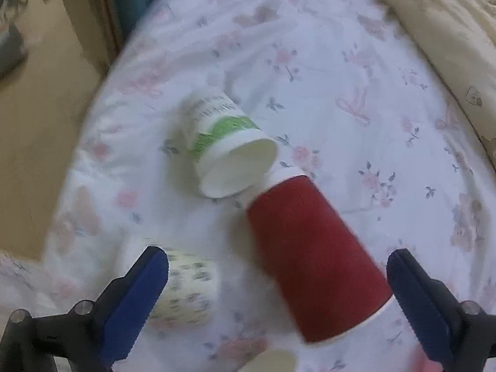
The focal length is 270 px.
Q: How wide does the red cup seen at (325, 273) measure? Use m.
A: 0.068 m
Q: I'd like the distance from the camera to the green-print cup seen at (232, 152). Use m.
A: 0.199 m
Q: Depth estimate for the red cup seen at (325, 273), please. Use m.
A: 0.167 m
